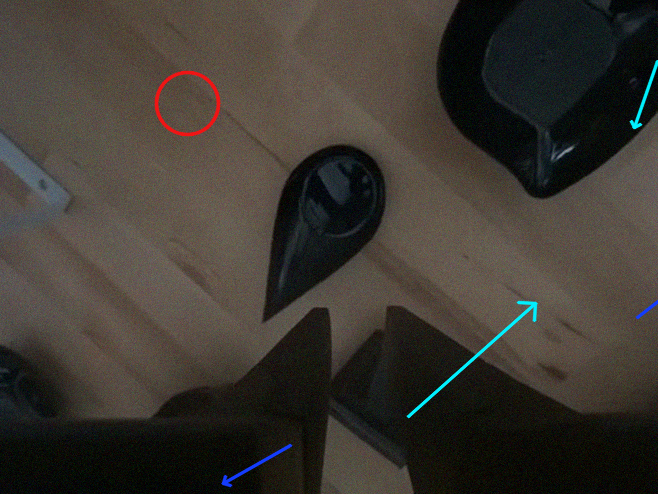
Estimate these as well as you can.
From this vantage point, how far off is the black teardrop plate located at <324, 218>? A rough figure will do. around 9 inches
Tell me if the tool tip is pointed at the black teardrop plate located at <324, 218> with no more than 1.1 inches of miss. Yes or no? yes
